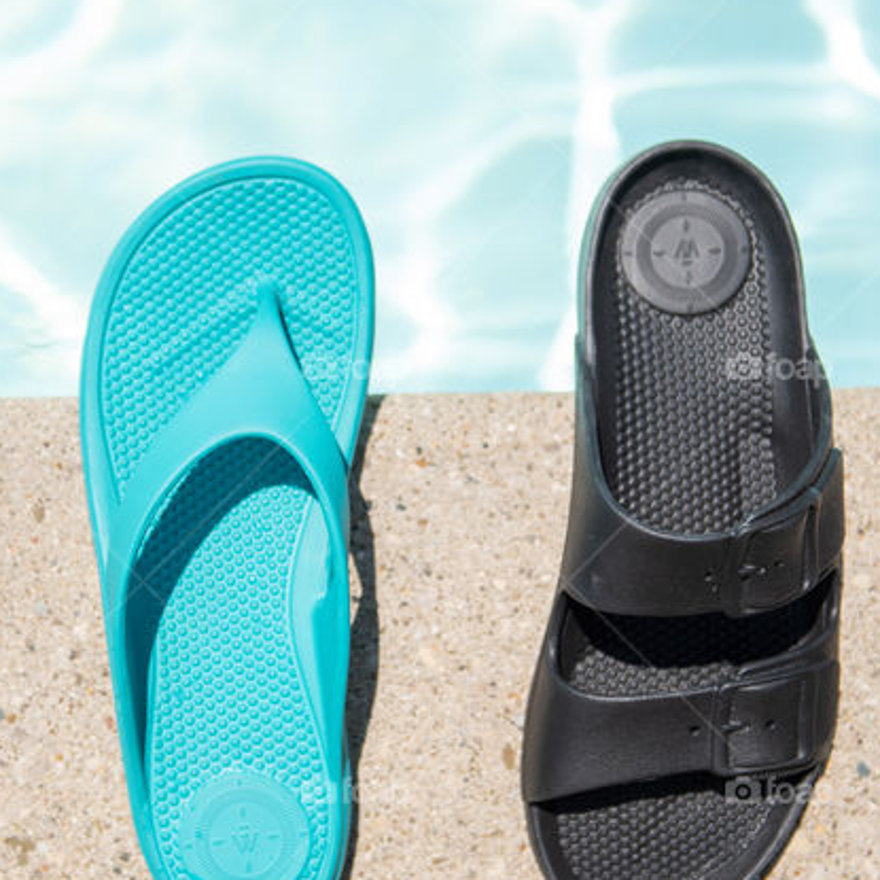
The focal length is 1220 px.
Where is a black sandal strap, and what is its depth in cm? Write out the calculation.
Position in the image: (681, 726)
Opposite edges: (526, 749), (836, 702)
Span in the image = sqrt((836 - 526)^2 + (749 - 702)^2) = 314 px
True span: about 10.5 cm
Depth = focal length * true span / span in the image = 1220 * 10.5 / 314 = 40.8 cm
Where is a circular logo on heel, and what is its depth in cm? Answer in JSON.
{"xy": [244, 836], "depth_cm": 41.6}
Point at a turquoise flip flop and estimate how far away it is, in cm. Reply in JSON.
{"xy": [234, 535], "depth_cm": 42.8}
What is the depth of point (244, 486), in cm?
42.9
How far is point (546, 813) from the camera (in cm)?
41.6
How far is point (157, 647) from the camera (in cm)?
42.8
